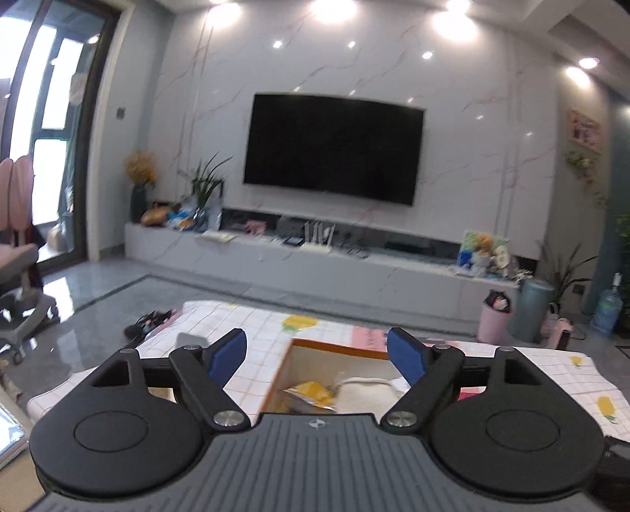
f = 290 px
| farther of the orange-rimmed box located at <337, 349> and the yellow snack bag located at <311, 393> | The orange-rimmed box. |
| distance camera to pixel <339, 184> | 6 feet. |
| depth gap pixel <320, 134> vs the checked tablecloth located at <256, 334> | 4 feet. |
| further back: pixel <294, 175> or pixel <182, 305> | Pixel <294, 175>. |
| pixel <328, 89> range from camera | 6 feet. |
| distance between the orange-rimmed box located at <337, 349> and pixel <320, 134> | 6 feet. |
| straight-line distance the yellow snack bag located at <311, 393> to the checked tablecloth located at <256, 334> | 1 foot. |
| farther one between pixel <124, 152> and pixel <490, 347> | Pixel <124, 152>. |
